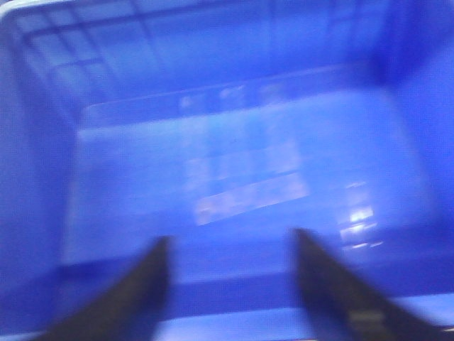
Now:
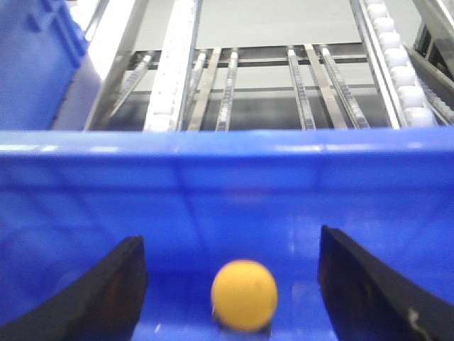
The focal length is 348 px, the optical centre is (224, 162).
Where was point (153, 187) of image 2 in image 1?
[124, 17]
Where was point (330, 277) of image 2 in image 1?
on the gripper
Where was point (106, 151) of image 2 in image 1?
out of view
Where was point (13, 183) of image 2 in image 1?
[51, 26]
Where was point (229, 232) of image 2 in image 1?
[174, 50]
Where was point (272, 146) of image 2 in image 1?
out of view
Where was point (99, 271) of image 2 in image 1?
on the gripper
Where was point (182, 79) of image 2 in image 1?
out of view
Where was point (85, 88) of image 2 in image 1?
out of view
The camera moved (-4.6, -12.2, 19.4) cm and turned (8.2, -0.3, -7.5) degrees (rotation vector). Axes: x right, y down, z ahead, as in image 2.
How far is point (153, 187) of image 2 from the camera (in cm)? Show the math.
Same point in image 1: (124, 17)
Lens distortion: small
With the camera's turn undone = (124, 17) rotated by (-8.2, 0.3, 7.5) degrees = (146, 62)
Parallax in y = 62 − 187 = -125 px
Pixels from centre = 62 − 162 = -100 px
Depth = (focal length × move down − pixels from centre × move ahead) ÷ parallax = (348 × (-12.2) − (-100) × 19.4) ÷ (-125) = (-4245.6 − (-1940)) ÷ (-125) = -2305.6 ÷ (-125) = 18.4 cm
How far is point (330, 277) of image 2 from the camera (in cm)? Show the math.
Same point in image 1: it moves with the camera, so can't triangulate
Depth by eye ≈ 10.5 cm
